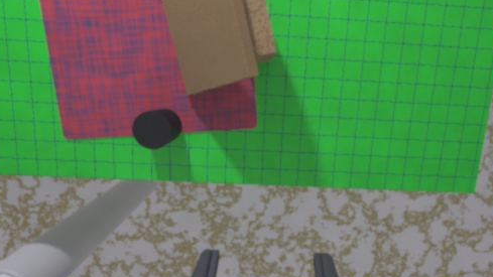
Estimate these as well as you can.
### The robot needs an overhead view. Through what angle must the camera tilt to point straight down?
7 degrees.

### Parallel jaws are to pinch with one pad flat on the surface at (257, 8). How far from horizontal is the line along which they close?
90 degrees.

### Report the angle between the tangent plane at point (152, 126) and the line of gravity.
90 degrees.

